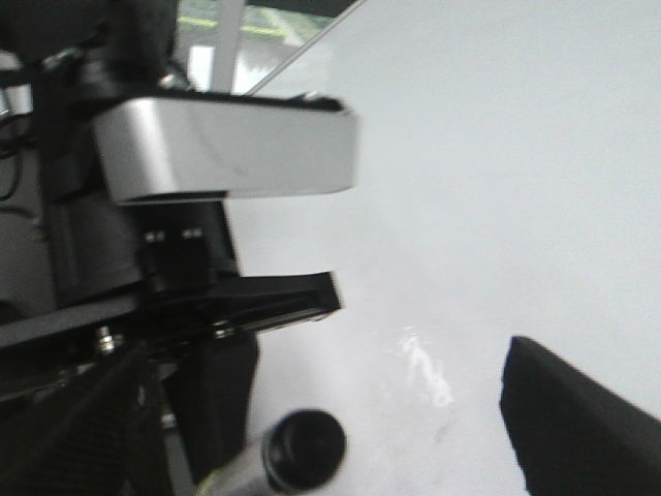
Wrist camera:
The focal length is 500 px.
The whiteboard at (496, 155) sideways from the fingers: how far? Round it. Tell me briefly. 14 cm to the right, approximately.
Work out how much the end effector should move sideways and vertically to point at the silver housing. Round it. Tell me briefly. 3 cm to the left and 5 cm up, roughly.
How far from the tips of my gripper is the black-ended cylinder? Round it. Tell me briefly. 2 cm in a straight line.
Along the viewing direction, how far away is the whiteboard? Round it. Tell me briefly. Roughly 44 cm from the viewpoint.
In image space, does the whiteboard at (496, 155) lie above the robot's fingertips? Yes.
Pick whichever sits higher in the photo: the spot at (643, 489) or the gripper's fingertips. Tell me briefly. The gripper's fingertips are higher in the photo.
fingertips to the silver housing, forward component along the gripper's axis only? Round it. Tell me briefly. Approximately 3 cm.
